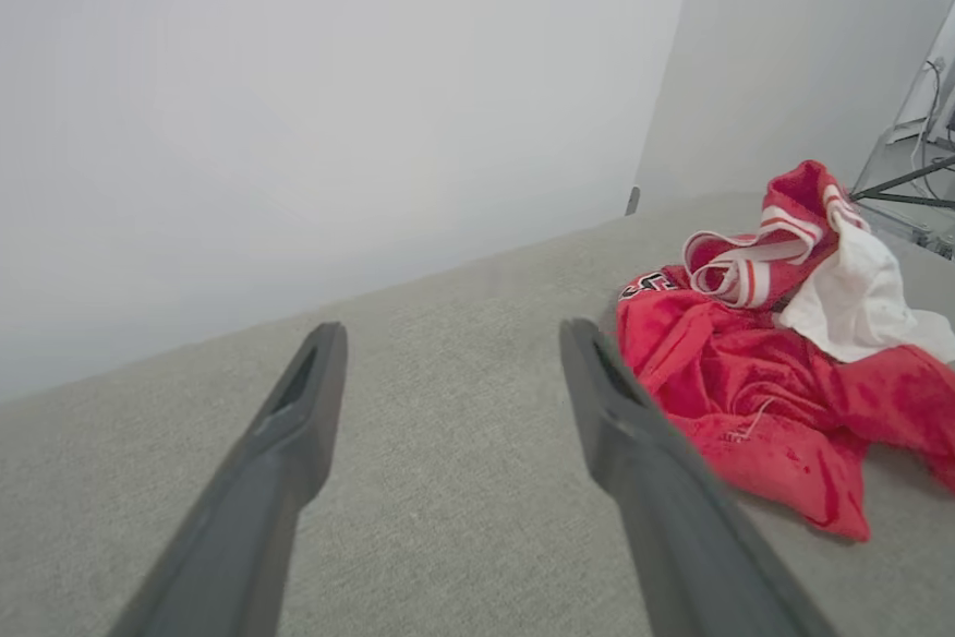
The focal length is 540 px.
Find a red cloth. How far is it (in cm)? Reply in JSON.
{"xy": [747, 268], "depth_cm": 34.5}
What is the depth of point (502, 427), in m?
0.313
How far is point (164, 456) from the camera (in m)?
0.290
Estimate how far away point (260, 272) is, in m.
0.521
